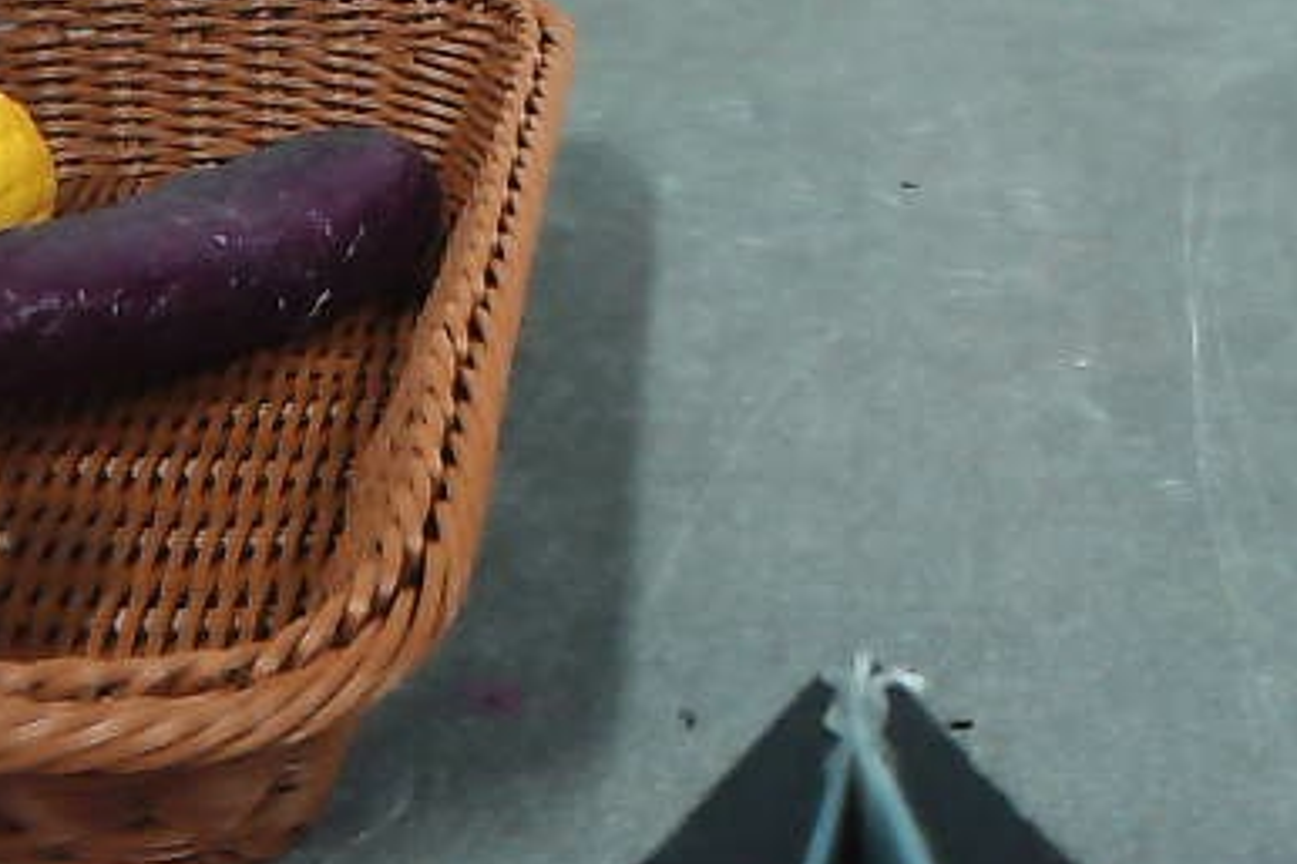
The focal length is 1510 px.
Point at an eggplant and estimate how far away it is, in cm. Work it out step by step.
Pixel: (243, 253)
Edge pixels: (86, 212), (137, 383)
Size in pixels = sqrt((137 - 86)^2 + (383 - 212)^2) = 178 px
Real size: about 3.6 cm
Depth = focal length * real size / size in pixels = 1510 * 3.6 / 178 = 30.5 cm
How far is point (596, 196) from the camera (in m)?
0.47
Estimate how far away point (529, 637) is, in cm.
30.6
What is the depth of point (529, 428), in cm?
36.4
